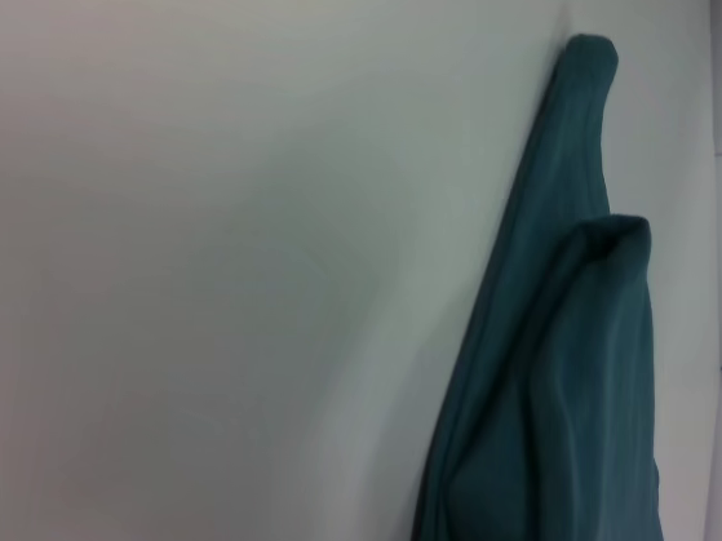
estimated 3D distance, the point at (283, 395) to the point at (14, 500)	0.052 m
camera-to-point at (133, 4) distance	0.100 m
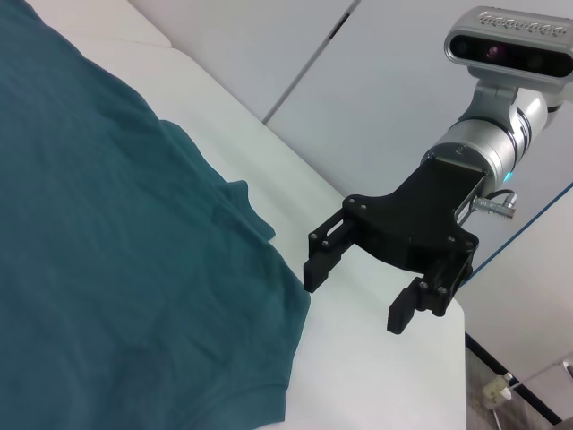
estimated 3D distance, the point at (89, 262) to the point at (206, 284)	0.094 m
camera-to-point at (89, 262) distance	0.343 m
